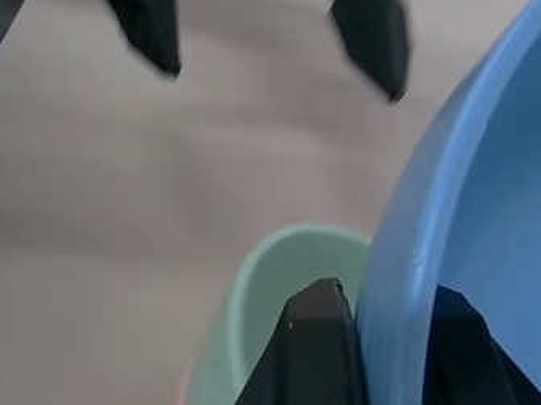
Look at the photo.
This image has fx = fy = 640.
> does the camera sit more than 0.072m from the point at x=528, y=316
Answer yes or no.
yes
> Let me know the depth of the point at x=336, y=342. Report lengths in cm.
7.0
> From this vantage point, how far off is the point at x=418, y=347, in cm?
6.3
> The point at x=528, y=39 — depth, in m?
0.068
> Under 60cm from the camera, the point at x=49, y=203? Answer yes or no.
yes
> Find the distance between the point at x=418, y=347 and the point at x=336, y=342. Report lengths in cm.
1.0
